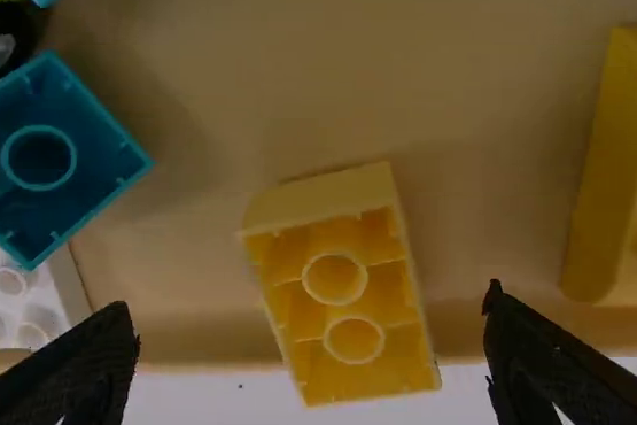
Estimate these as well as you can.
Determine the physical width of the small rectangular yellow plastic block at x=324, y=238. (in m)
About 0.031 metres.
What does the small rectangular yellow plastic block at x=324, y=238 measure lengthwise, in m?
About 0.050 metres.
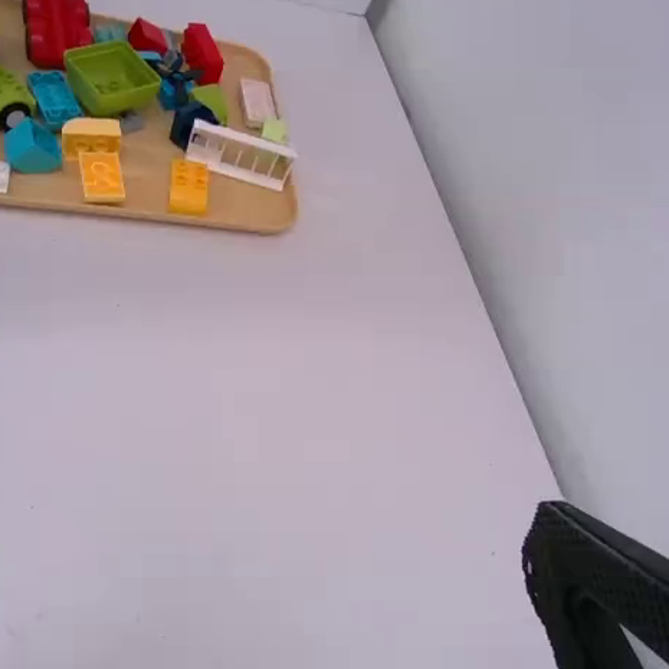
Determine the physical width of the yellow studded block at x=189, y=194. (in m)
About 0.030 metres.
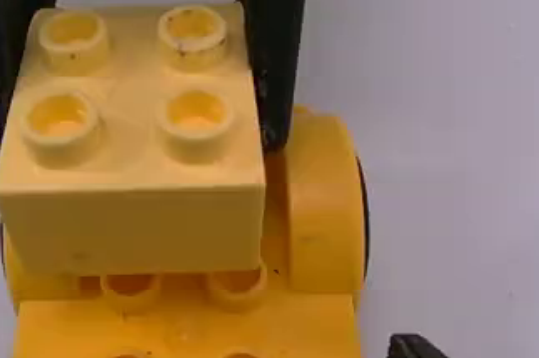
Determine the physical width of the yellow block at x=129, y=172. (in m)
About 0.031 metres.
